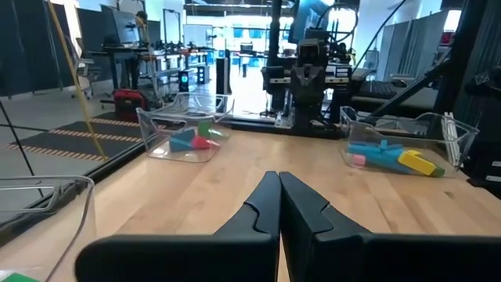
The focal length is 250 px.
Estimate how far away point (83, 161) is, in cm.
248.7
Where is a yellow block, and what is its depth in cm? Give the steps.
Location: (409, 159)
Endpoints: (402, 154), (434, 169)
Size in pixels = √((434 - 402)² + (169 - 154)²) = 35 px
Physical size ≈ 7.6 cm
Distance = focal length × physical size / size in pixels = 250 × 7.6 / 35 = 54.3 cm
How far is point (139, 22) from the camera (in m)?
4.124
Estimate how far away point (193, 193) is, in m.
0.441
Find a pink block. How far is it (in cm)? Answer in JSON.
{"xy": [358, 157], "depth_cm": 57.4}
